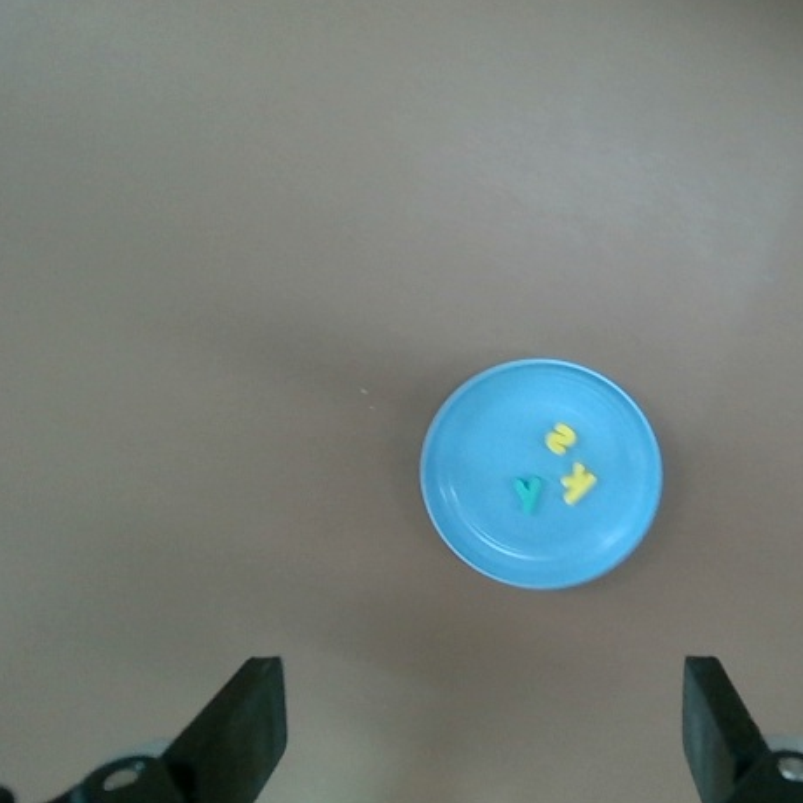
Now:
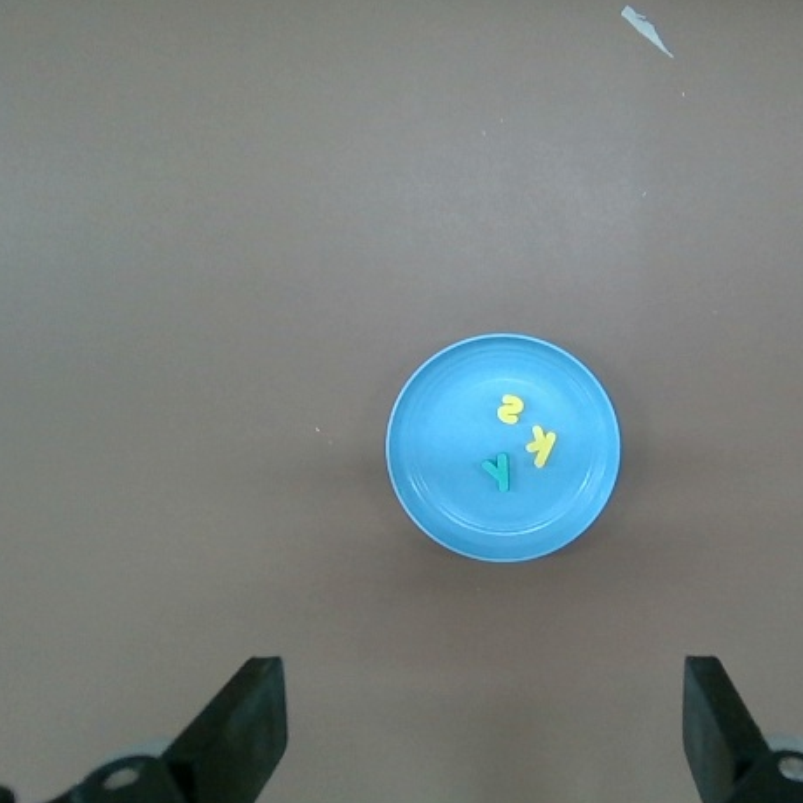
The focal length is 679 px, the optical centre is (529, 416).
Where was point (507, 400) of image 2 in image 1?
[559, 429]
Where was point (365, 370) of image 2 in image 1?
[432, 352]
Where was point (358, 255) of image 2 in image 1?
[465, 237]
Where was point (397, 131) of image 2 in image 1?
[548, 128]
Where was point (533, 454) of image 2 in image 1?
[565, 488]
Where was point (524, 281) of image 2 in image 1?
[618, 321]
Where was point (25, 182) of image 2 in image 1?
[154, 42]
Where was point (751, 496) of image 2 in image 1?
[755, 598]
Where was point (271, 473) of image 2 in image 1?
[303, 418]
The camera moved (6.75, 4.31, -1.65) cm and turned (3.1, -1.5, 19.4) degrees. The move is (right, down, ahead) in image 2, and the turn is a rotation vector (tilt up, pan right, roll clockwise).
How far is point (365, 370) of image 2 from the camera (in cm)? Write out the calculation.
In image 1: (432, 352)
Lens distortion: small
Without the rotation = (432, 352) rotated by (-3.1, 1.5, -19.4) degrees = (440, 421)
Shift in x = 440 - 365 = 75 px
Pixels from centre = 440 - 529 = -89 px
Depth = (focal length * move right - pixels from centre * move ahead) / shift = (679 * 6.75 - (-89) * (-1.65)) / 75 = (4583.25 - 146.85) / 75 = 4436.4 / 75 = 59.2 cm
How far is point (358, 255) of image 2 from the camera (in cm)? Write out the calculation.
In image 1: (465, 237)
Lens distortion: small
Without the rotation = (465, 237) rotated by (-3.1, 1.5, -19.4) degrees = (434, 303)
Shift in x = 434 - 358 = 76 px
Pixels from centre = 434 - 529 = -95 px
Depth = (focal length * move right - pixels from centre * move ahead) / shift = (679 * 6.75 - (-95) * (-1.65)) / 76 = (4583.25 - 156.75) / 76 = 4426.5 / 76 = 58.2 cm
